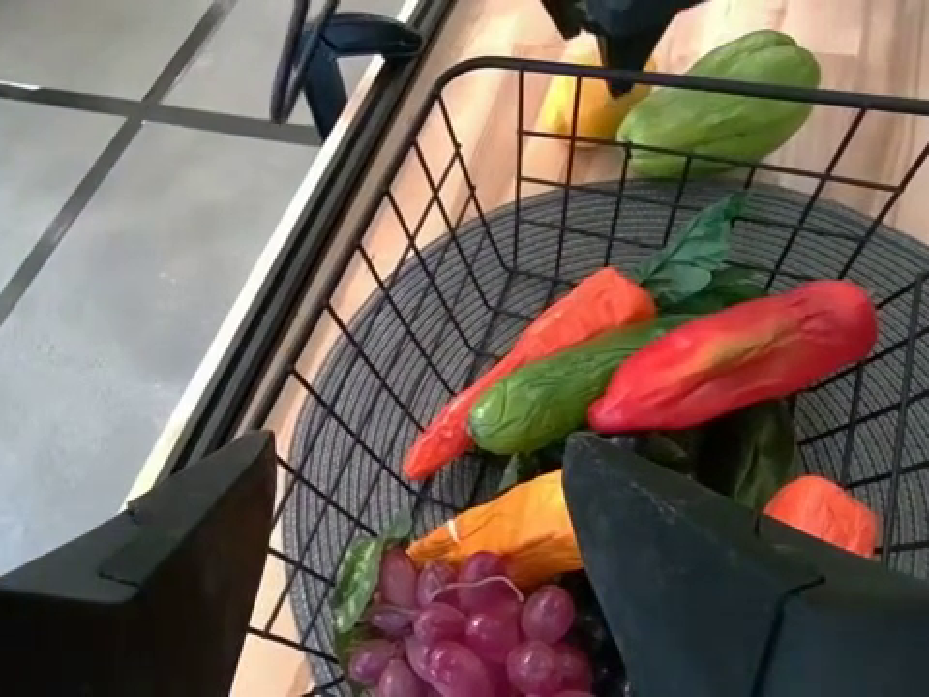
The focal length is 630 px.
1. Suppose wrapping paper unrolled sideways across the frame reached the red pepper at (740, 349) first and the carrot at (573, 322) second. Which edge, left or right, did it start at?
right
2. A crop window is centered on the carrot at (573, 322). To re-center it on the red pepper at (740, 349), which way should it slide, right or left?
right
